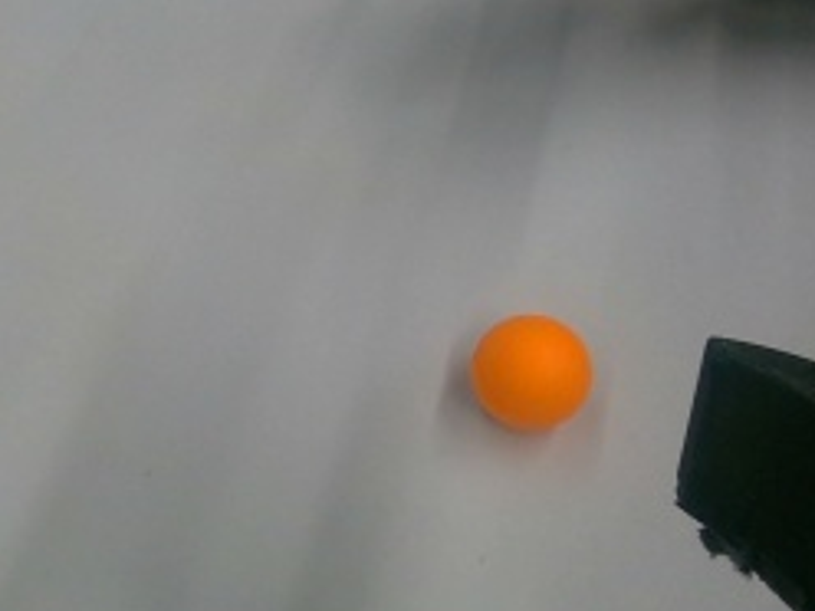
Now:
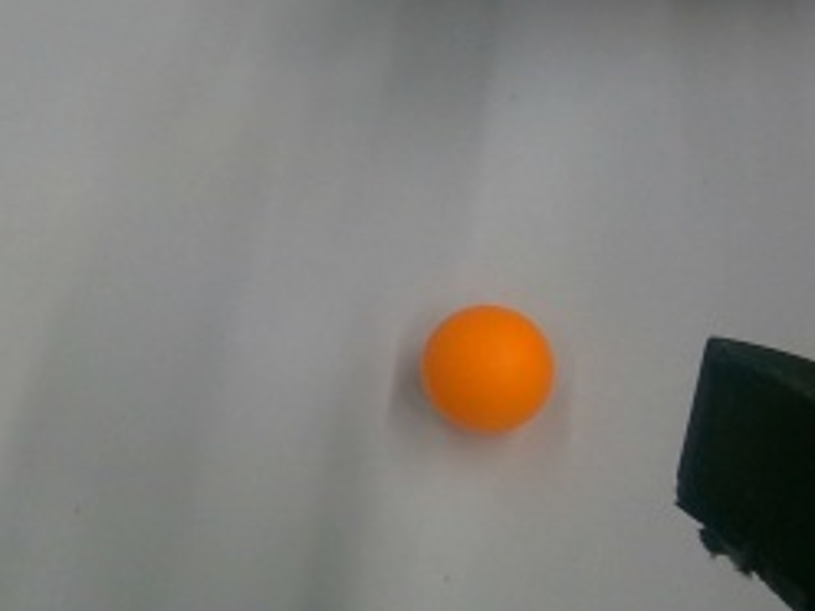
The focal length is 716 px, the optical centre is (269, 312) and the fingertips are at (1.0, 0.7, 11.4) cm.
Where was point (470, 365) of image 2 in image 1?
[515, 368]
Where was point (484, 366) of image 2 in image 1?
[528, 369]
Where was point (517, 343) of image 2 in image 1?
[559, 349]
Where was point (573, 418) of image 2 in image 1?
[608, 421]
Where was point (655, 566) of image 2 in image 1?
[674, 566]
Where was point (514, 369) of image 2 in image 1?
[555, 373]
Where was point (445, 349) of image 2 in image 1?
[493, 353]
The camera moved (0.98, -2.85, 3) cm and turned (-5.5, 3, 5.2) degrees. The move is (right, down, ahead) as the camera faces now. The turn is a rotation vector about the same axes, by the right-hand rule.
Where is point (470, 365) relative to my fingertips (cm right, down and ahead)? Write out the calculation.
In image 1: (515, 368)
Lens distortion: small
With the camera's turn undone = (515, 368) rotated by (5.5, -3, -5.2) degrees = (474, 278)
Disparity in y = 278 - 365 = -87 px
Pixels from centre = 278 - 312 = -34 px
Depth = (focal length * move down - pixels from centre * move ahead) / disparity = (716 * (-2.85) - (-34) * 3) / (-87) = (-2040.6 - (-102)) / (-87) = -1938.6 / (-87) = 22.3 cm
Right of the camera = (x - centre x) * depth / focal length = (470 - 269) * 22.3 / 716 = 6.3 cm
Down from the camera = (y - centre y) * depth / focal length = (365 - 312) * 22.3 / 716 = 1.7 cm
From the fingertips = (right, down, depth) - fingertips = (6.3, 1.7, 22.3) - (1.0, 0.7, 11.4) = (5.3, 1.0, 10.9) cm
Between the fingers? no
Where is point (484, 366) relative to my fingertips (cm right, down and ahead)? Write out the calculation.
In image 1: (528, 369)
Lens distortion: small
With the camera's turn undone = (528, 369) rotated by (5.5, -3, -5.2) degrees = (487, 278)
Disparity in y = 278 - 366 = -88 px
Pixels from centre = 278 - 312 = -34 px
Depth = (focal length * move down - pixels from centre * move ahead) / disparity = (716 * (-2.85) - (-34) * 3) / (-88) = (-2040.6 - (-102)) / (-88) = -1938.6 / (-88) = 22.0 cm
Right of the camera = (x - centre x) * depth / focal length = (484 - 269) * 22.0 / 716 = 6.6 cm
Down from the camera = (y - centre y) * depth / focal length = (366 - 312) * 22.0 / 716 = 1.7 cm
From the fingertips = (right, down, depth) - fingertips = (6.6, 1.7, 22.0) - (1.0, 0.7, 11.4) = (5.6, 1.0, 10.6) cm
Between the fingers? no
